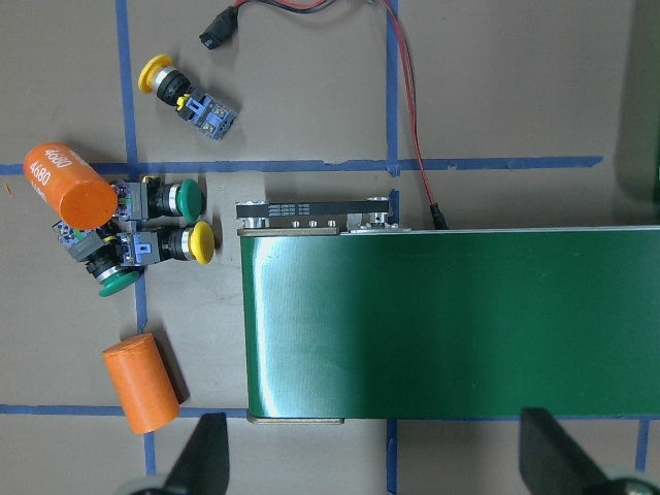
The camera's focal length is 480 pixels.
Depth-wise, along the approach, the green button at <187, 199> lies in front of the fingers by 10.4 inches.
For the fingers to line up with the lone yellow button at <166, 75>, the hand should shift 6.0 inches left.
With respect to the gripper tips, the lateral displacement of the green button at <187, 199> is 5.5 inches left.
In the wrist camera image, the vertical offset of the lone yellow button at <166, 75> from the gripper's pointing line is 6.9 inches up.
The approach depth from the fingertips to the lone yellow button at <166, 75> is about 10.2 inches.
